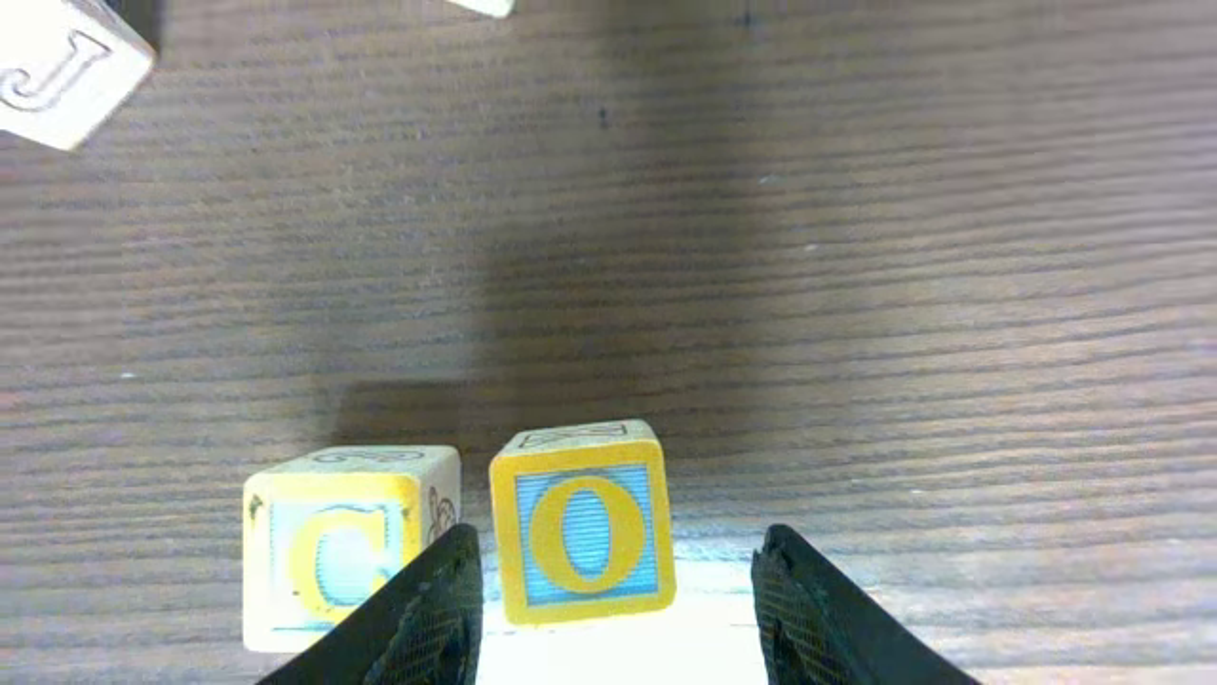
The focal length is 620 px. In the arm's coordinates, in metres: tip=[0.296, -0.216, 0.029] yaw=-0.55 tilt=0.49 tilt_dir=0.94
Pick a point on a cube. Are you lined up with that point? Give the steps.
Cube: at (348, 507)
Where the gripper would land: (605, 547)
Gap right in the image ≈ -0.042 m
Gap up in the image ≈ 0.006 m
Image right, in the arm's axes = (cos(yaw), sin(yaw)) = (cos(-0.55), sin(-0.55)) = (0.853, -0.523)
Image up, in the arm's axes = (-sin(yaw), cos(yaw)) = (0.523, 0.853)
Move = gap right × image right + gap up × image up = -0.042 × (0.853, -0.523) + 0.006 × (0.523, 0.853) = (-0.033, 0.027) m
Target = tip + move = (0.296, -0.216) + (-0.033, 0.027) = (0.263, -0.189) m
Length of the move = √((-0.033)² + 0.027²) = 0.043 m
Lined up (within 0.02 m)? 0.043 ≥ 0.02, so no
